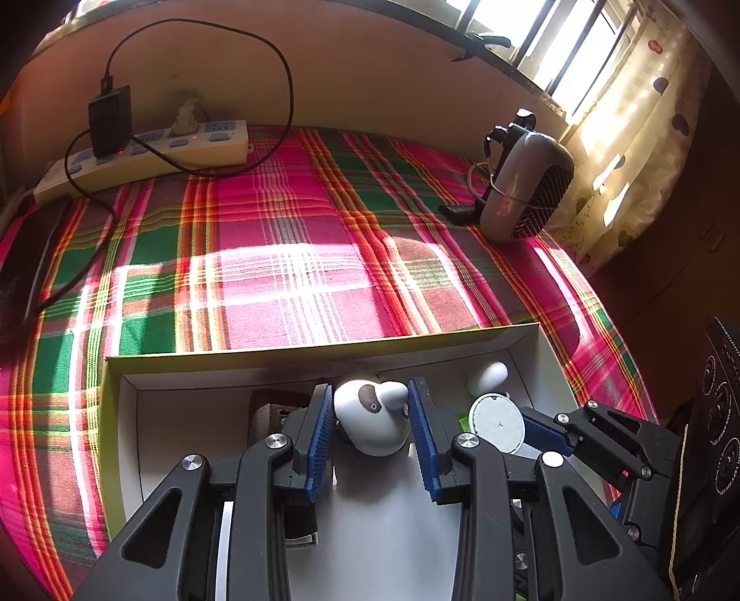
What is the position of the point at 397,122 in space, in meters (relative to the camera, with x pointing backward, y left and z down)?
(-0.375, -0.043, -0.301)

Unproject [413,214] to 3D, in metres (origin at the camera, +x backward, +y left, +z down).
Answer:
(-0.262, -0.042, -0.096)

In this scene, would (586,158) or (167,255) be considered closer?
(167,255)

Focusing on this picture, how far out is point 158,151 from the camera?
0.567 feet

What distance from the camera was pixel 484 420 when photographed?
0.388 feet

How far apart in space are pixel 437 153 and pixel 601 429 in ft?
1.499

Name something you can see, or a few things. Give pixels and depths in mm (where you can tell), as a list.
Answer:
- white box (116, 416)
- power strip (185, 155): 191 mm
- plaid cloth (287, 259): 179 mm
- white round toy (370, 426): 108 mm
- dark block (273, 412): 103 mm

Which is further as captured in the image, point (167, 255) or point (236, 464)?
point (167, 255)

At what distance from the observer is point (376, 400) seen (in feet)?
0.362

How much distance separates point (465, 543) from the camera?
0.151 feet

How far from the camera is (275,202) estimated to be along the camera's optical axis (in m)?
0.210

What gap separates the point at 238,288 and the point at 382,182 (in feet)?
0.670

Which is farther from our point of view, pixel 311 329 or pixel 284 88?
pixel 284 88

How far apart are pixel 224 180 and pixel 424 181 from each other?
23.4cm

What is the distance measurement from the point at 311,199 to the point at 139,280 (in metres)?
0.153

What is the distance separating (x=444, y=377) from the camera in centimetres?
16.3

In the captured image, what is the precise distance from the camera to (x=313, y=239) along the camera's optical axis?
199mm

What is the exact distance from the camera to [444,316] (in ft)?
0.640
